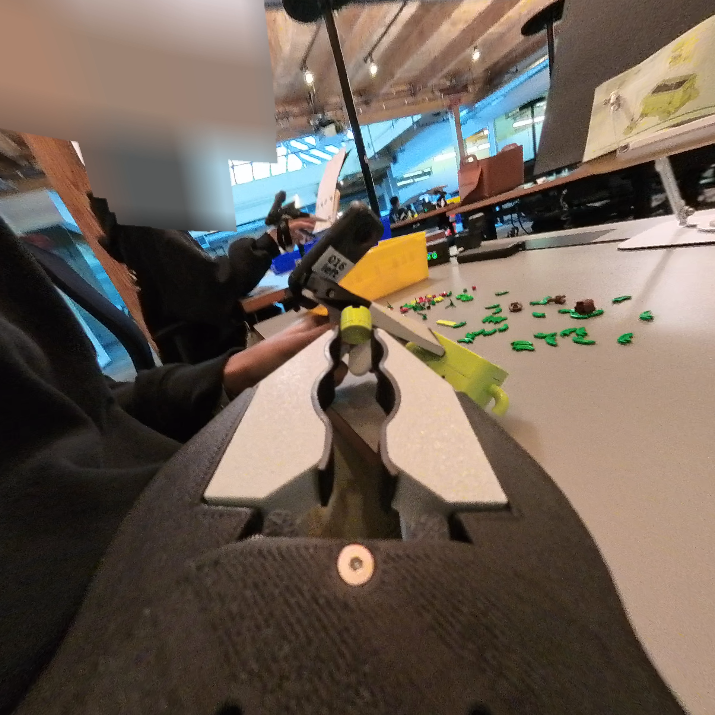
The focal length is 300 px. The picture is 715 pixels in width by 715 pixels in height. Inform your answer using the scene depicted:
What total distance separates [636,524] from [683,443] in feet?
0.203

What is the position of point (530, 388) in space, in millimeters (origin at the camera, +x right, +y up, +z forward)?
(134, -24, 232)

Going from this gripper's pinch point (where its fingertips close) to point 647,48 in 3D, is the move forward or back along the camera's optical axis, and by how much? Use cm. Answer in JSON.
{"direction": "forward", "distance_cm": 24.0}

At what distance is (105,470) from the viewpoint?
0.170 metres

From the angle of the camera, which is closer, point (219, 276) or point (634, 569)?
point (634, 569)

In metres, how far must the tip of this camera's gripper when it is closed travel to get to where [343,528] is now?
0.116

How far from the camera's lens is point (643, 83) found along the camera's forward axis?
0.393 meters

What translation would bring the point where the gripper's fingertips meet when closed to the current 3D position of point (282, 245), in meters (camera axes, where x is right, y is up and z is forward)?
(-0.228, 0.324, 0.753)

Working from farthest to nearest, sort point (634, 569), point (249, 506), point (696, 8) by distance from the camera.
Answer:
point (696, 8)
point (634, 569)
point (249, 506)

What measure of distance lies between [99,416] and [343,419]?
17.8 centimetres

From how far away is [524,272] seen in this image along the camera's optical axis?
51.9 centimetres

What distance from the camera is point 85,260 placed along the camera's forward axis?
4330 mm

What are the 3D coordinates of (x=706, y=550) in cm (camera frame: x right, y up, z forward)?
(13.2, -7.3, 11.4)

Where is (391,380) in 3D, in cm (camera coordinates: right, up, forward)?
(1.1, -0.7, 10.0)

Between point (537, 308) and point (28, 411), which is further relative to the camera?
point (537, 308)

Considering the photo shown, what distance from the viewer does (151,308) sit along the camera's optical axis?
0.935 metres

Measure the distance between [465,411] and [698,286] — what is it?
0.380 m

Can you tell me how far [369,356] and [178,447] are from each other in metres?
0.166

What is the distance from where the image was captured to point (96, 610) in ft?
0.156

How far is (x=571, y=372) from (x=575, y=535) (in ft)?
0.717

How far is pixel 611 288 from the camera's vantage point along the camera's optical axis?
356mm

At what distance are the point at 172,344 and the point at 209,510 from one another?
1.127 metres

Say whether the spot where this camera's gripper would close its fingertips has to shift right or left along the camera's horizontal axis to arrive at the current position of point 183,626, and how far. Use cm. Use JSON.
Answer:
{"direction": "left", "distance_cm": 2.5}

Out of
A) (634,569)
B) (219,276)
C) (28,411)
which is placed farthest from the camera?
(219,276)

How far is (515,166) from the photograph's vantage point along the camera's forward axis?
222.4 centimetres

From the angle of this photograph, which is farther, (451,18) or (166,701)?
(451,18)

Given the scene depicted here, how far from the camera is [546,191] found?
1827 mm
